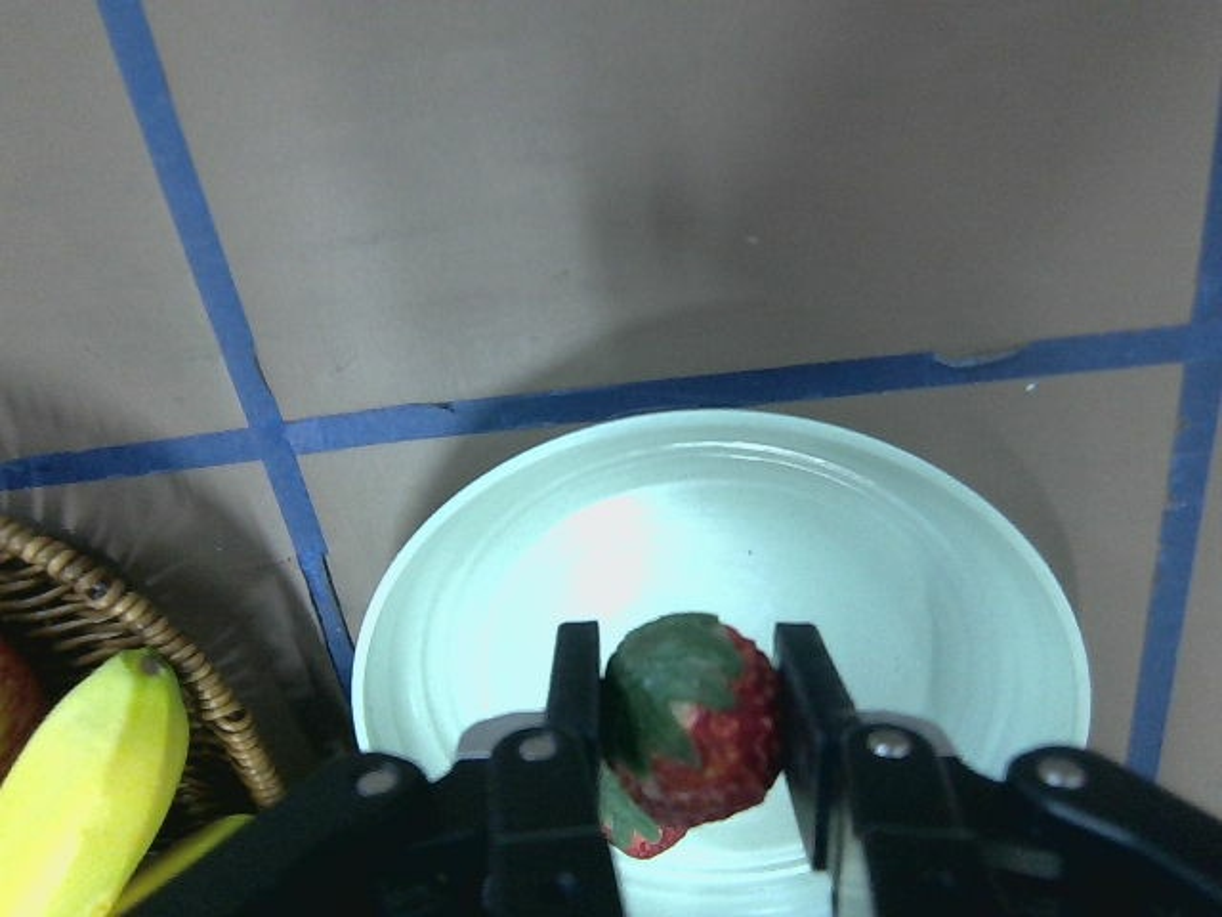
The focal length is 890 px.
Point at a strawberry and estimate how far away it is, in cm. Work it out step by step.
Pixel: (686, 728)
Edge pixels: (685, 616), (694, 824)
Size in the image = sqrt((694 - 685)^2 + (824 - 616)^2) = 208 px
Actual size ≈ 3.1 cm
Depth = focal length * actual size / size in the image = 890 * 3.1 / 208 = 13.3 cm
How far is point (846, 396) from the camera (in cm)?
22.4
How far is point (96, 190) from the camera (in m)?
0.215
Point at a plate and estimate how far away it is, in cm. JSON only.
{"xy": [919, 614], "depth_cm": 24.2}
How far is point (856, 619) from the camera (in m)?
0.246
